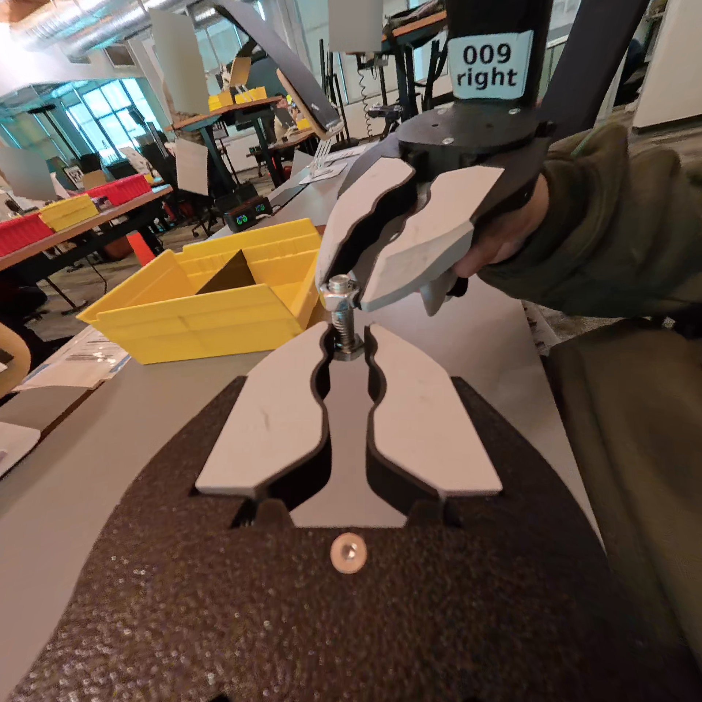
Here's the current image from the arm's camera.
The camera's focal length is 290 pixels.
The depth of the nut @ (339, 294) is 12.1 cm.
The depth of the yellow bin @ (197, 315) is 36.3 cm.
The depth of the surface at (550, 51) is 368.6 cm.
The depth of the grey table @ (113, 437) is 35.0 cm.
